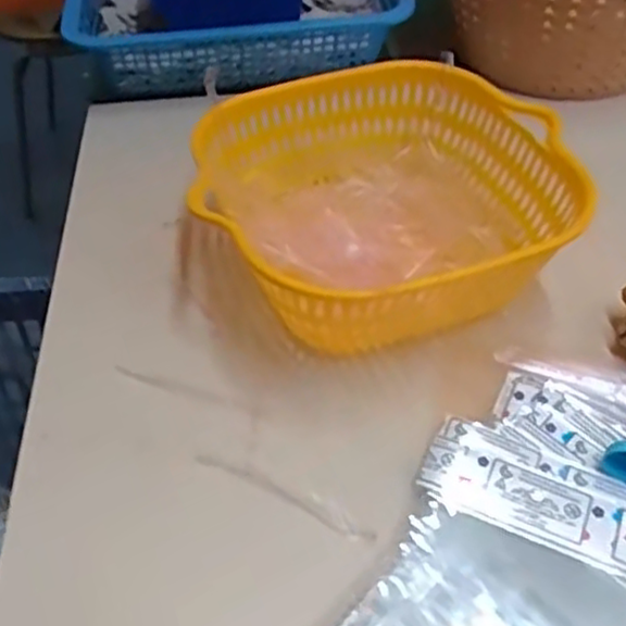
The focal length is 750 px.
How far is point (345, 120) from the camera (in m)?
0.402
